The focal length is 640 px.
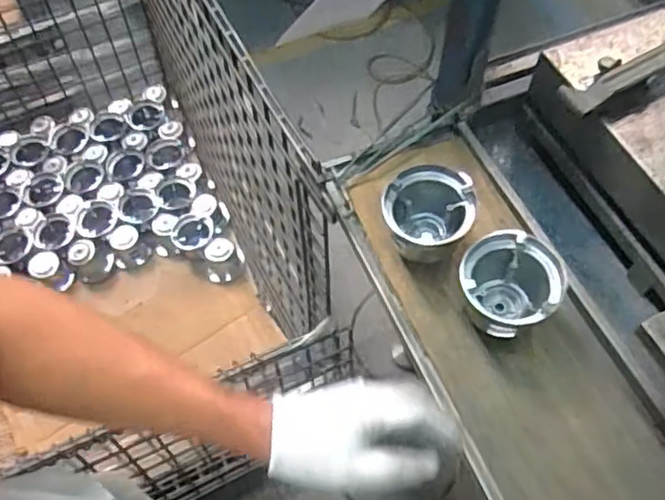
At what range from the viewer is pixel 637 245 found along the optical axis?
28.07 inches

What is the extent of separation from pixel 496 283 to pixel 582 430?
159mm

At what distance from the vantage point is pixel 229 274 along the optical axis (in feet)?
4.65

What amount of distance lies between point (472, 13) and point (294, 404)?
0.46 m

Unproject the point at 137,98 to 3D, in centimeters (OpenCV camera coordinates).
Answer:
(-49.2, -38.3, 160.7)

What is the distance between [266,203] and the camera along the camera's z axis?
3.373 feet

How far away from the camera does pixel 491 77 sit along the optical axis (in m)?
0.84

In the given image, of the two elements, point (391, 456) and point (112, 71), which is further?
point (112, 71)

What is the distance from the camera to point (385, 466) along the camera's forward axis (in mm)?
451

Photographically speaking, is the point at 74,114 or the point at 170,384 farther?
the point at 74,114

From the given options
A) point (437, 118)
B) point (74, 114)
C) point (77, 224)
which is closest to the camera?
point (437, 118)

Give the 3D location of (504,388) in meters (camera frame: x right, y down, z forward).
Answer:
(0.166, 0.134, 0.614)

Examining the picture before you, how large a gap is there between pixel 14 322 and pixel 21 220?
112.7 centimetres

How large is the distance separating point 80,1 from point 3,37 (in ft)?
0.67

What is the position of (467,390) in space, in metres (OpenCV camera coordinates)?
(0.131, 0.136, 0.616)

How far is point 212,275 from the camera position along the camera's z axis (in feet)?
4.68

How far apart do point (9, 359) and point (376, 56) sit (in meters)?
1.70

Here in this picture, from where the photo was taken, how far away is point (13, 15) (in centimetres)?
140.4

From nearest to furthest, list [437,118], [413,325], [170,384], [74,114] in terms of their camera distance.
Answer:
1. [170,384]
2. [413,325]
3. [437,118]
4. [74,114]

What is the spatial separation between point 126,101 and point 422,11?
0.93 metres

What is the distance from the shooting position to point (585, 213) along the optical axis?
0.79 m

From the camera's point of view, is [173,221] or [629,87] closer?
[629,87]

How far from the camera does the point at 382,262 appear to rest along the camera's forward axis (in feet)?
2.25
